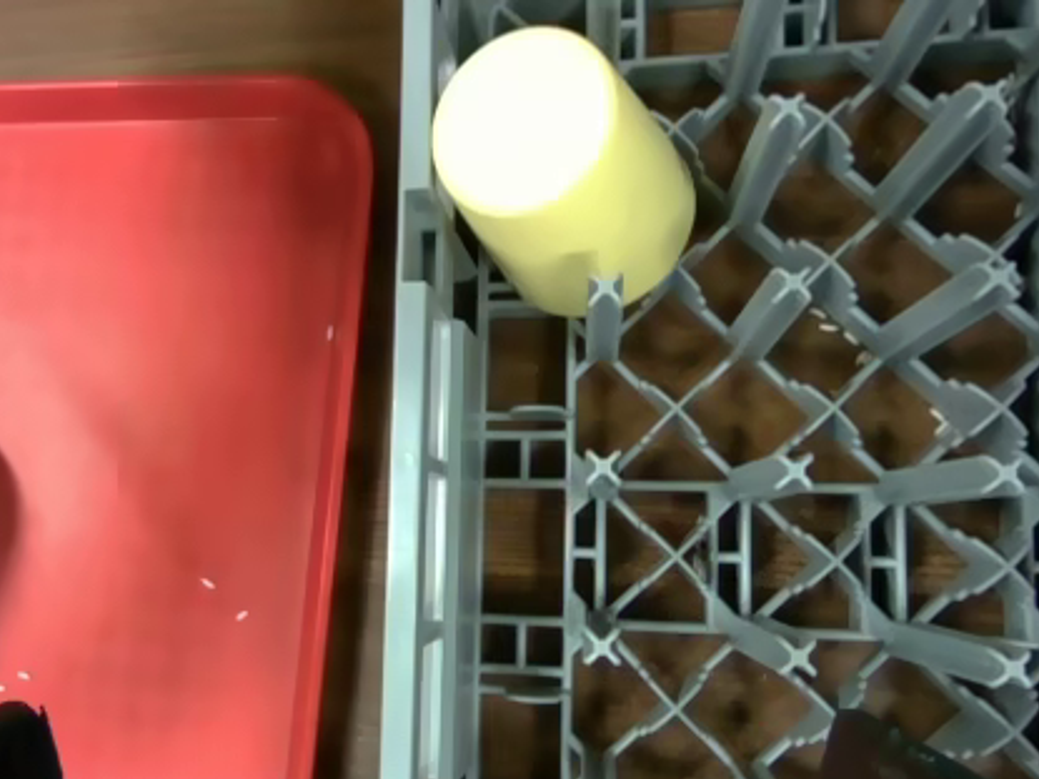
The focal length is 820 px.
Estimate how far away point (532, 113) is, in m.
0.236
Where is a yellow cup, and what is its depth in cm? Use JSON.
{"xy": [564, 174], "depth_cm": 23.3}
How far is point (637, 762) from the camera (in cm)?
30.4
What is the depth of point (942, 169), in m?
0.257
